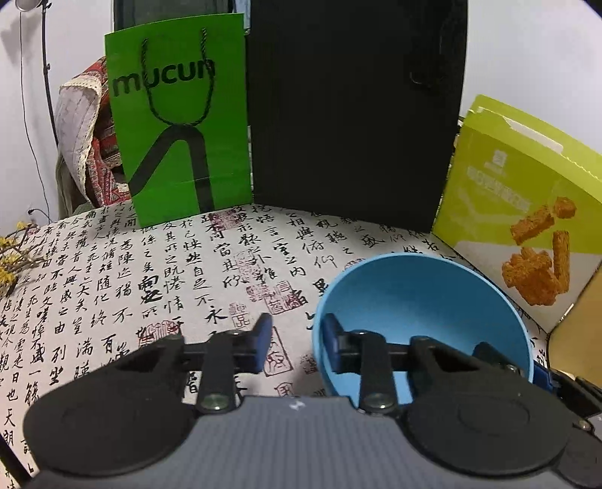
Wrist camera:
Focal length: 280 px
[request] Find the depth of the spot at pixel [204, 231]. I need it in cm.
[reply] Approx. 36.1 cm.
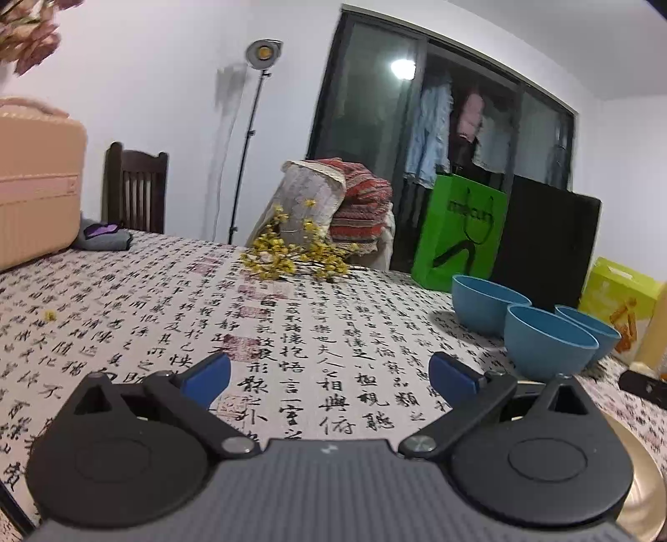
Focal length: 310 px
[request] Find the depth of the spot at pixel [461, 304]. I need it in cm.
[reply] Approx. 48.8 cm.
